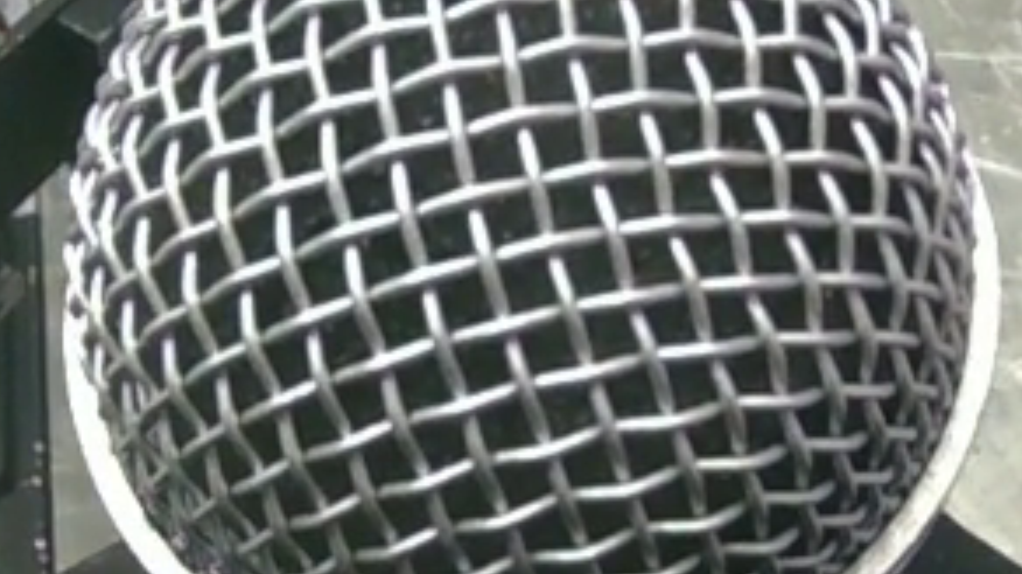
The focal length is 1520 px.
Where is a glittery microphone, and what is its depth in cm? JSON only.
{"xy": [526, 341], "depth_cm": 7.3}
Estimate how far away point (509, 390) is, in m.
0.07
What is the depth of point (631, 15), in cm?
7.7
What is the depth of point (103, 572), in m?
0.09
